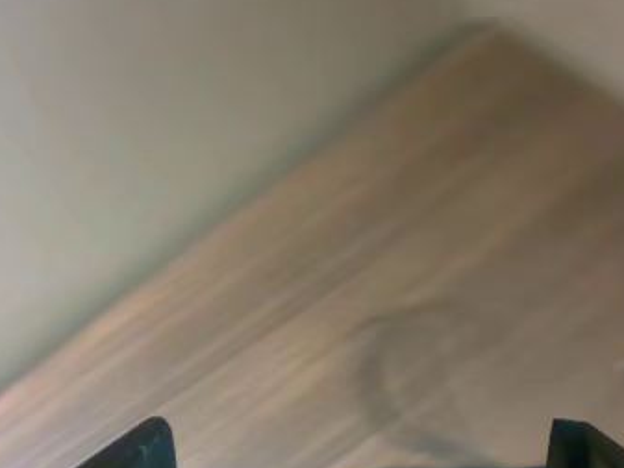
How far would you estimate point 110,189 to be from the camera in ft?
1.666

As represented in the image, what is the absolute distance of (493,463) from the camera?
38.6 centimetres

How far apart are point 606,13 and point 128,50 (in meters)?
0.365

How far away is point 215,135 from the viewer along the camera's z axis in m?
0.530

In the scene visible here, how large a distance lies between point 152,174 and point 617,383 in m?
0.393

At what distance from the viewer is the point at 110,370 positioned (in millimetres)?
534

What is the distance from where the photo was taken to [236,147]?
54.9cm

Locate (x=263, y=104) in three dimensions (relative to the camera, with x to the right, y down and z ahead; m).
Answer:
(-0.041, -0.114, 0.534)

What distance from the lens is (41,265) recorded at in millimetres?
520

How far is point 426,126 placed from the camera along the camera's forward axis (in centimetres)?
54.7

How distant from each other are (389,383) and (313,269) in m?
0.122

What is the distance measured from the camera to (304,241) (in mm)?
531

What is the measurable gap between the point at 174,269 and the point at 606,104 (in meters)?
0.410

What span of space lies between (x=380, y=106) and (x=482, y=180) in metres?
0.138

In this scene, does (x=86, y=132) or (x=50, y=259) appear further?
(x=50, y=259)

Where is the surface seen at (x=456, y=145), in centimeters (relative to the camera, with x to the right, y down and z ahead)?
(13.0, -7.9, 52.6)

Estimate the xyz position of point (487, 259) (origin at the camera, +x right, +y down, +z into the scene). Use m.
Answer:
(0.138, 0.020, 0.459)

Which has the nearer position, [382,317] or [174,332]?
[382,317]

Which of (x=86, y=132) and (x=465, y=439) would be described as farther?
(x=86, y=132)

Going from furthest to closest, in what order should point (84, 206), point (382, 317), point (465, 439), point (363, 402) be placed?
1. point (84, 206)
2. point (382, 317)
3. point (363, 402)
4. point (465, 439)

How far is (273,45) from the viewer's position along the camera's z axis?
0.500m

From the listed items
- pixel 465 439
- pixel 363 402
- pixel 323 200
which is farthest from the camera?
pixel 323 200

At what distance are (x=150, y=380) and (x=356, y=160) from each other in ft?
0.859
